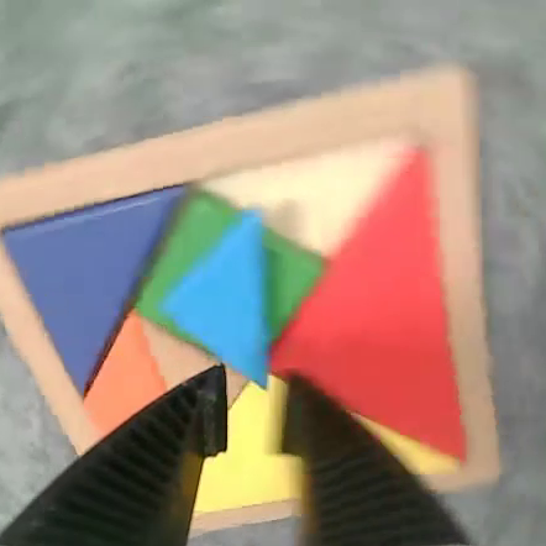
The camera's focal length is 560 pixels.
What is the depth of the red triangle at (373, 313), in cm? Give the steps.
Actual span: about 3.9 cm
Edges: (291, 324), (444, 304)
Apparent span = sqrt((444 - 291)^2 + (324 - 304)^2) = 154 px
Depth = focal length * actual span / apparent span = 560 * 3.9 / 154 = 14.2 cm
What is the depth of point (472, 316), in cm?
14.3
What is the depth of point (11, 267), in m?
0.141
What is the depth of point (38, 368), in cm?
15.4
